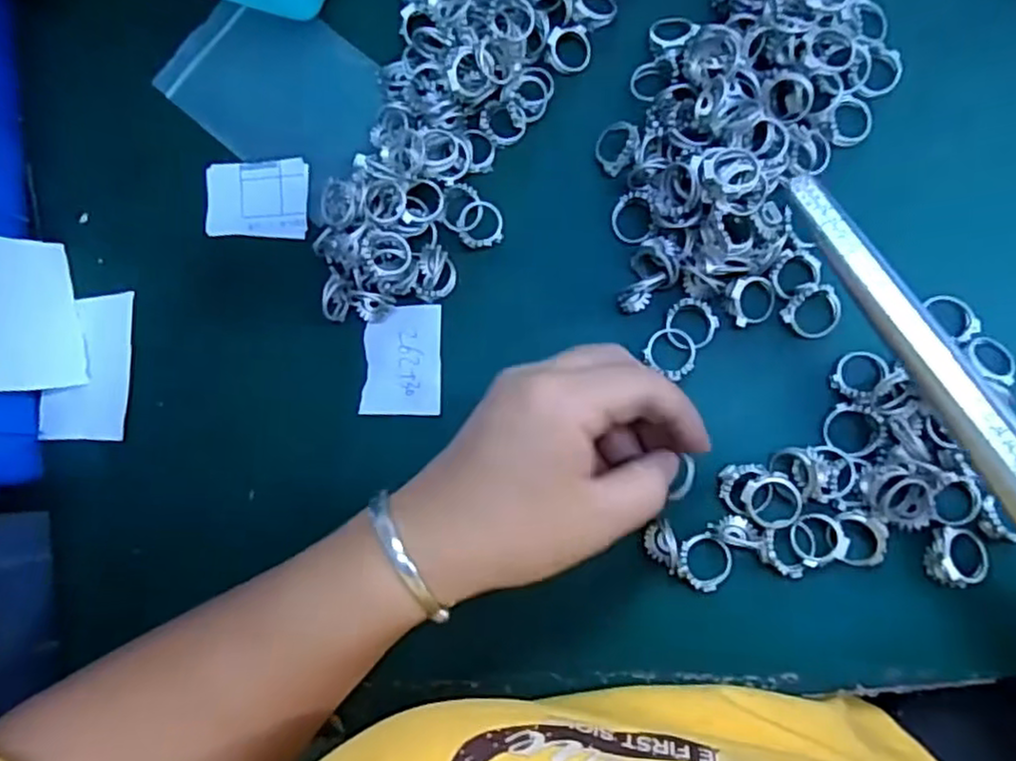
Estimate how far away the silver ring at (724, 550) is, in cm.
29.4
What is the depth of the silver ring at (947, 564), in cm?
27.9
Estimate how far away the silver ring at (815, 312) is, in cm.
29.8
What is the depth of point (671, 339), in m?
0.30
